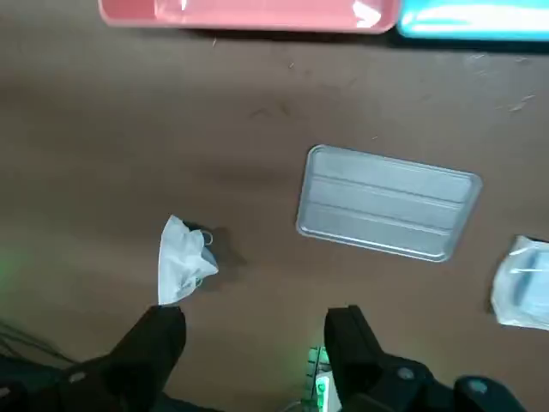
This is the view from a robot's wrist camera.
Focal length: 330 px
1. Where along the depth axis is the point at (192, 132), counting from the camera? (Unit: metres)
It's about 0.519 metres away.
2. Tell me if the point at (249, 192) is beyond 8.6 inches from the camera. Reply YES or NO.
YES
